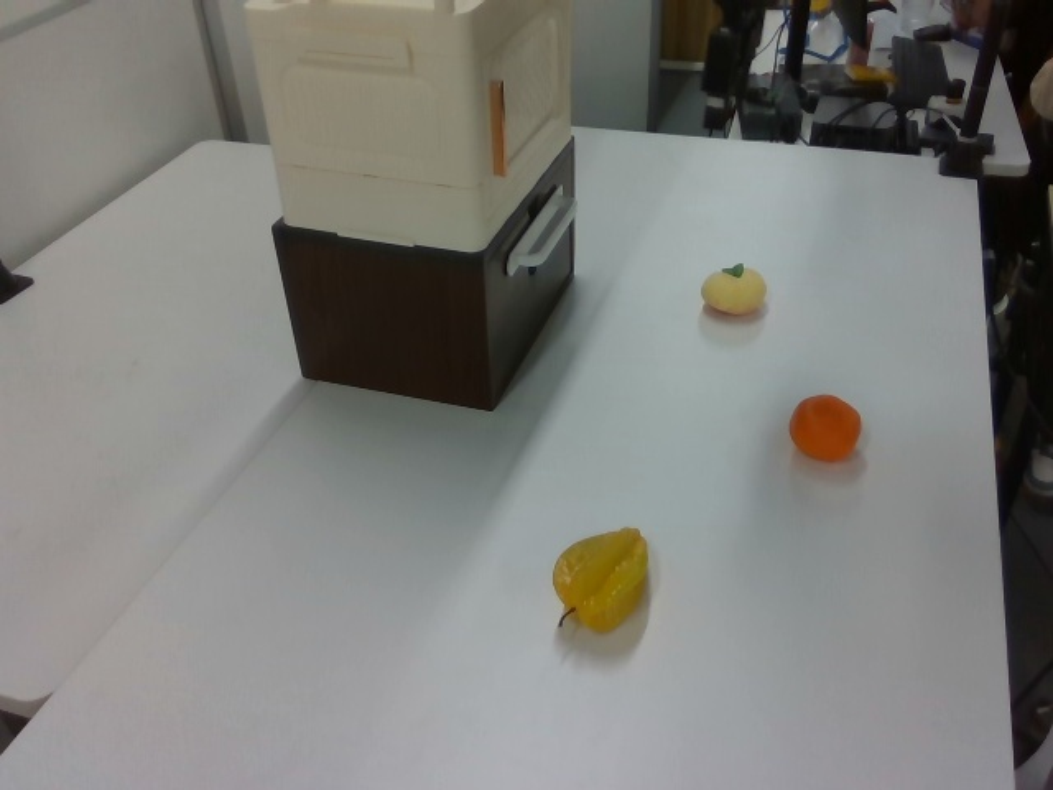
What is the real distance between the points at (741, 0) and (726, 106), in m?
0.099
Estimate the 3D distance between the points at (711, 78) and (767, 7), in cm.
8.1
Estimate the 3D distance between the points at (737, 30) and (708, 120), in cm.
8.9
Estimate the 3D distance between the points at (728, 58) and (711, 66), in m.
0.017
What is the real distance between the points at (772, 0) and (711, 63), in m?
0.081
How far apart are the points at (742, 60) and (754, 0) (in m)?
0.056
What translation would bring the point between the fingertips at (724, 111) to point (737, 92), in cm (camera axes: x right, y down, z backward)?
2.0, -2.8, -2.8
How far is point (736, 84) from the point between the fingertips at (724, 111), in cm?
4.6
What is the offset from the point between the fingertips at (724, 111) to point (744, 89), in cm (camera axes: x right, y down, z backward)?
2.6, -3.0, -2.4
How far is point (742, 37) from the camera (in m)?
0.975
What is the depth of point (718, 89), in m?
0.964
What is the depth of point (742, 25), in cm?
96.1
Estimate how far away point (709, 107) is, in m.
0.996
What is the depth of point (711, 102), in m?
0.992
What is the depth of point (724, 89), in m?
0.961
